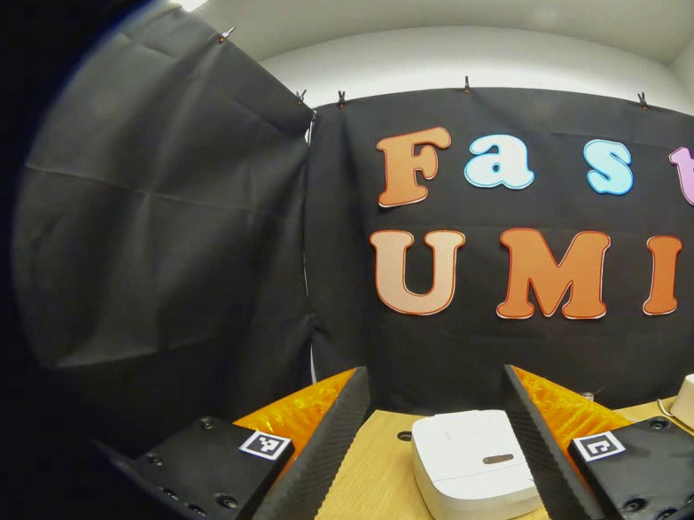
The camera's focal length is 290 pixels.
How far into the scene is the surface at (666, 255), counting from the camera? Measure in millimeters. 466 mm
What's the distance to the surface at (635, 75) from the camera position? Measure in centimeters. 53.5 cm
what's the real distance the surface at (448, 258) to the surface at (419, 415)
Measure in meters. 0.641 m
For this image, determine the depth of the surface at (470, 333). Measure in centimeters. 78.7 cm
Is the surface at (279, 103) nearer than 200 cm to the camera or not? yes
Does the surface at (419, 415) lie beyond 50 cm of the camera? yes
